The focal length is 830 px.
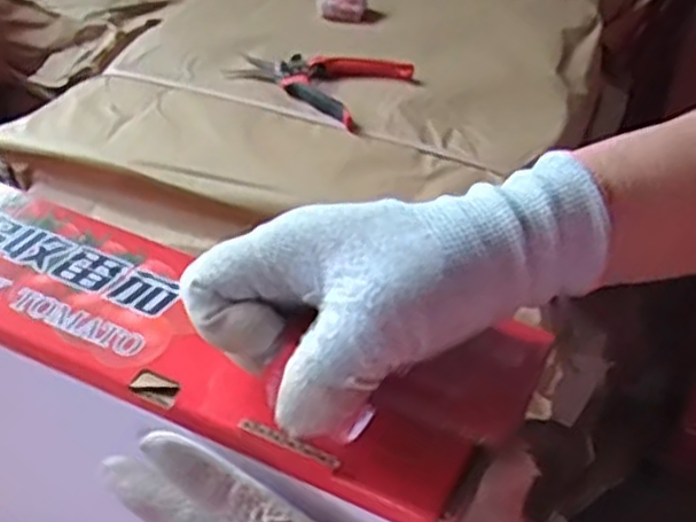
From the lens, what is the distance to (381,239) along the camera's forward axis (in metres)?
0.266

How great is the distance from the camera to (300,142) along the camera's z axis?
778 millimetres

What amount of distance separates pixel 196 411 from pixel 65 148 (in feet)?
1.745

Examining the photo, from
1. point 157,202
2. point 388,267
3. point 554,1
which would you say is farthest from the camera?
point 554,1

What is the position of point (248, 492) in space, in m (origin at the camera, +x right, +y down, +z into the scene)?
(-0.035, 0.081, 0.282)

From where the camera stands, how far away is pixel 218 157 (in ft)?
2.469

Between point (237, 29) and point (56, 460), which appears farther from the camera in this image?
point (237, 29)

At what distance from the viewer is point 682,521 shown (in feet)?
5.156

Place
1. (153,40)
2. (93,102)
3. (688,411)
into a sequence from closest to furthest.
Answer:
1. (93,102)
2. (153,40)
3. (688,411)

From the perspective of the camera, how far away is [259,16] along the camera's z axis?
980mm

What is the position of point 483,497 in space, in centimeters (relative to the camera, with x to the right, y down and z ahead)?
(4.6, 8.1, 28.4)

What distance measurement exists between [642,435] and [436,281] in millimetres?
1417

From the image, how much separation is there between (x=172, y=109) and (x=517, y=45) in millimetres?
411

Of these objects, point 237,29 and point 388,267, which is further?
point 237,29

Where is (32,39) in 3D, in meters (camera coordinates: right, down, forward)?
(-0.398, -0.278, 1.047)

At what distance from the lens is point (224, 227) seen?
0.722m

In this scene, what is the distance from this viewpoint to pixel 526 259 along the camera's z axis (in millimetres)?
274

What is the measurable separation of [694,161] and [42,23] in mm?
923

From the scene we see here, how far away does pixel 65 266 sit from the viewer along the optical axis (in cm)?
35.8

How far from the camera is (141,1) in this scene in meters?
1.050

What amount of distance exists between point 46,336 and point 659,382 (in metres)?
1.333

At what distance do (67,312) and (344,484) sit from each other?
5.41 inches

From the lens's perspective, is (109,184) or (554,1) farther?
(554,1)
